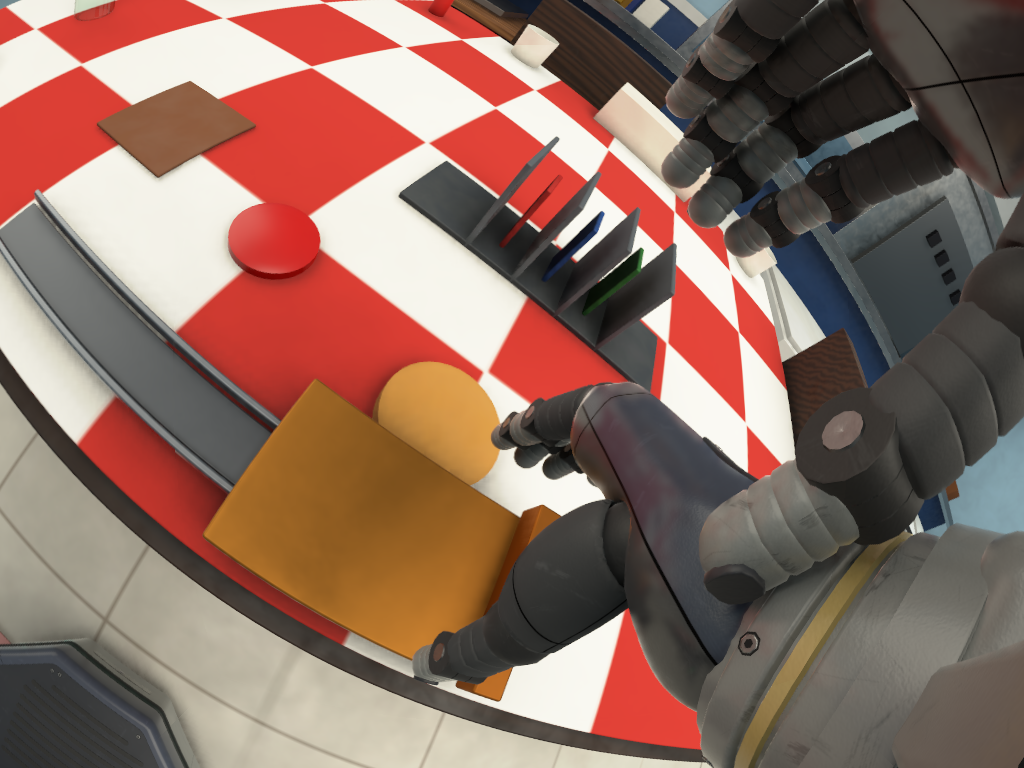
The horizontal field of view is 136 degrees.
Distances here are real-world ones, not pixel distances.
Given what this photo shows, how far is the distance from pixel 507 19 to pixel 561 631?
208.3cm

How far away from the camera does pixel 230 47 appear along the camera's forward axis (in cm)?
36.5

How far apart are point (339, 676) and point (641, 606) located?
1.019 metres

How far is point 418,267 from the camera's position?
0.384 m

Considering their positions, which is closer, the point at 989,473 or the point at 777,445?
the point at 777,445

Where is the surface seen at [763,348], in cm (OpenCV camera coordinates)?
(56.8, -8.0, 86.1)

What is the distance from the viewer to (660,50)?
1399 millimetres

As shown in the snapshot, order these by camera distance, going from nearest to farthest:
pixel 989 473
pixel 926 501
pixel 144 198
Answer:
pixel 144 198 < pixel 926 501 < pixel 989 473

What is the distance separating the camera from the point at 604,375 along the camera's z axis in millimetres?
469

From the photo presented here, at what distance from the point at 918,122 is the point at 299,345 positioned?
0.347 meters

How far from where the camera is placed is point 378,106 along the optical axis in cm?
46.7

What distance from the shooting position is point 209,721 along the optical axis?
1.811ft

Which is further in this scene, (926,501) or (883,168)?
(926,501)

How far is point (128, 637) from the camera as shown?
0.535m

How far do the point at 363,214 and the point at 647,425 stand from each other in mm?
363

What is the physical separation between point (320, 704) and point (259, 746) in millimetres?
187

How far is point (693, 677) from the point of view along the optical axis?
6.0cm

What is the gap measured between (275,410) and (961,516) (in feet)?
22.448

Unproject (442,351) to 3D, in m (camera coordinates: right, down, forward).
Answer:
(-0.058, -0.027, 0.359)

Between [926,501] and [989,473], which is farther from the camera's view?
[989,473]

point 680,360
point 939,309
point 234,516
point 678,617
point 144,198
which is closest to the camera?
point 678,617

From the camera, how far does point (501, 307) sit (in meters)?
0.423

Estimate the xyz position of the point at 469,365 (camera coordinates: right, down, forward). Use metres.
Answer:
(-0.036, -0.016, 0.369)
